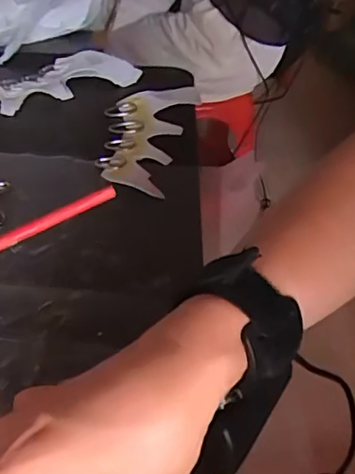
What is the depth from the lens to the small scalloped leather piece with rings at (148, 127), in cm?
51.2
